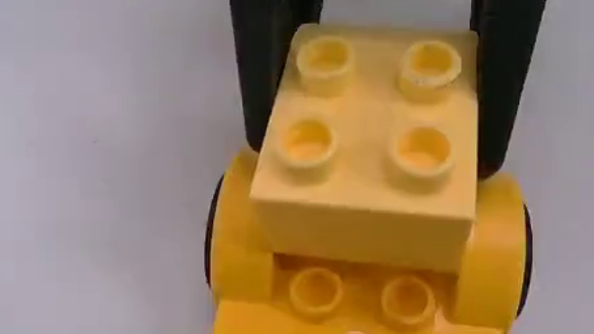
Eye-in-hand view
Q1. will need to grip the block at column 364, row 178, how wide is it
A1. About 3 cm

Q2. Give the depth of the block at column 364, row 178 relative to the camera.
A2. About 7 cm

